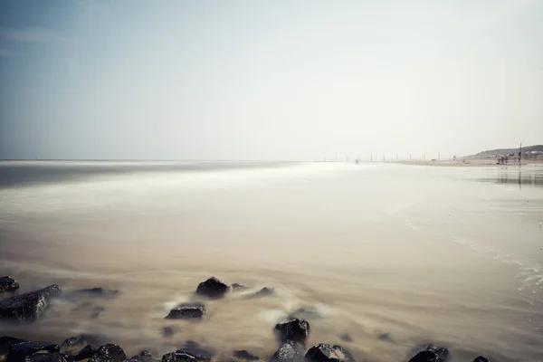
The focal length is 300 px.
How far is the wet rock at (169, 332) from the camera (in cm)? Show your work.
Endpoints: (160, 331), (177, 331)
Actual size ≈ 28.2 cm
Apparent size = 177 − 160 = 17 px
Depth = focal length × actual size ÷ apparent size = 300 × 28.2 ÷ 17 = 497.6 cm
